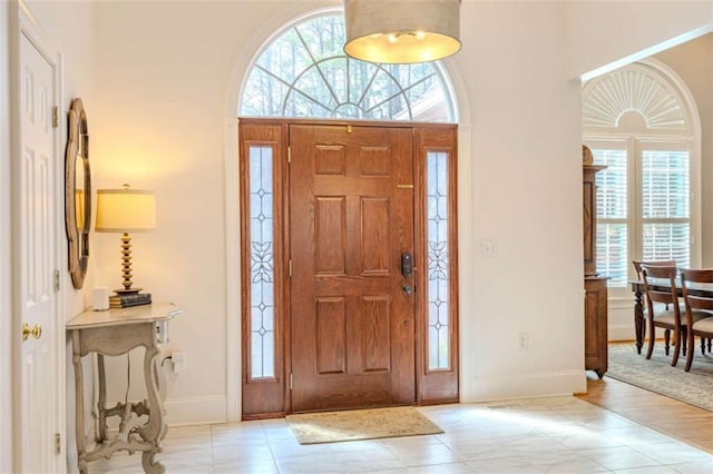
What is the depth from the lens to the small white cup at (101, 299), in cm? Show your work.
Edges: (100, 287), (100, 311)
Actual span across the view ≈ 13.7 cm
Span in the image = 311 − 287 = 24 px
Focal length ≈ 620 px
Depth = focal length × actual span ÷ span in the image = 620 × 13.7 ÷ 24 = 353.9 cm
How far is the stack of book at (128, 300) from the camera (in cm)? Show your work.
Edges: (109, 301), (151, 299)
Actual span across the view ≈ 25.5 cm
Span in the image = √((151 − 109)² + (301 − 299)²) = 42 px
Depth = focal length × actual span ÷ span in the image = 620 × 25.5 ÷ 42 = 376.4 cm
